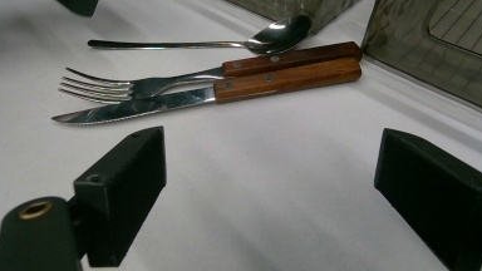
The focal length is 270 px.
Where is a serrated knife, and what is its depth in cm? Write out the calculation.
Pixel: (329, 73)
Endpoints: (54, 120), (359, 67)
Size in pixels = √((359 - 54)² + (120 - 67)²) = 310 px
Real size ≈ 20.1 cm
Depth = focal length × real size / size in pixels = 270 × 20.1 / 310 = 17.5 cm
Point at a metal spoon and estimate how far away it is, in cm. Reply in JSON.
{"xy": [283, 35], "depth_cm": 19.7}
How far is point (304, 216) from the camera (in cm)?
12.9
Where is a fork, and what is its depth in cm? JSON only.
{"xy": [106, 92], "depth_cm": 19.2}
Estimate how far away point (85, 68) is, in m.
0.21
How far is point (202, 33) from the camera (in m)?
0.23
